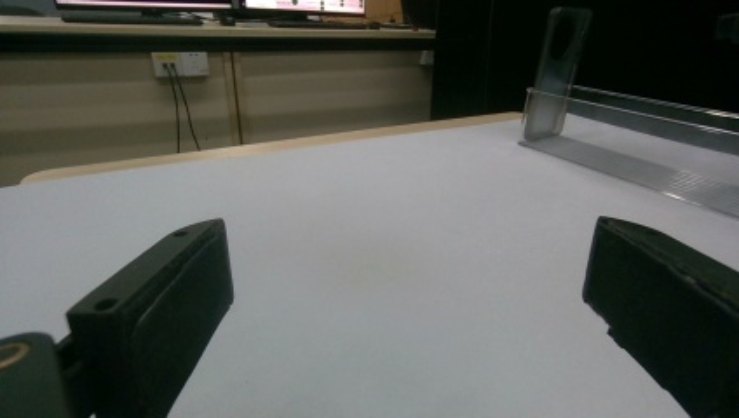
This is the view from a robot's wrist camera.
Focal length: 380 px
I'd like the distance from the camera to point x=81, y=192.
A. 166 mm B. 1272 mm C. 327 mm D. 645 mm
C. 327 mm
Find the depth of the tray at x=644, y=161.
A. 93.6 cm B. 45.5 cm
B. 45.5 cm
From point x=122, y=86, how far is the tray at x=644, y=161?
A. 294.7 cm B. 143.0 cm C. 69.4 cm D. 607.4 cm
B. 143.0 cm
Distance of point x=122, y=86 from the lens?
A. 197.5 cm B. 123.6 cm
B. 123.6 cm
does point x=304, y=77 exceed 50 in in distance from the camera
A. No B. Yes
B. Yes
